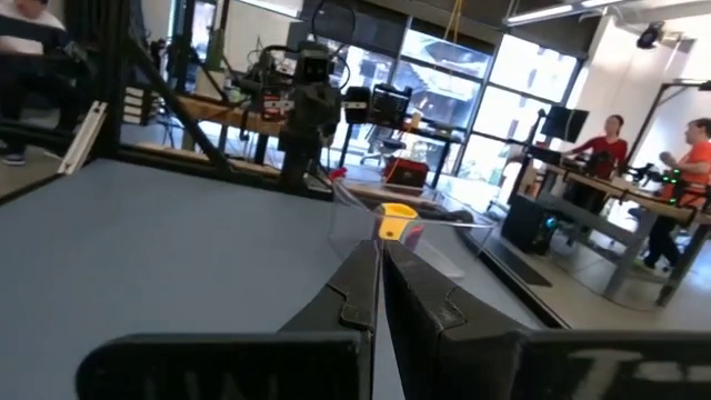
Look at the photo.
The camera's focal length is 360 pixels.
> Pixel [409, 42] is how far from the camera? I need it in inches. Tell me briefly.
Relative to the camera, pixel [409, 42] sits at a depth of 191.2 inches.
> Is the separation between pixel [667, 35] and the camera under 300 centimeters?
Nope
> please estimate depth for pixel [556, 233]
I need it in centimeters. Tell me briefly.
Pixel [556, 233] appears at a camera distance of 381.2 centimeters.
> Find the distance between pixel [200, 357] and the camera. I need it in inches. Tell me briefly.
In camera coordinates, pixel [200, 357] has a depth of 1.3 inches.
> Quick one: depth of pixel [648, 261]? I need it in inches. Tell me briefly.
Seen from the camera, pixel [648, 261] lies at a depth of 125.4 inches.
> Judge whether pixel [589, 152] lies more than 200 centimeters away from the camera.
Yep
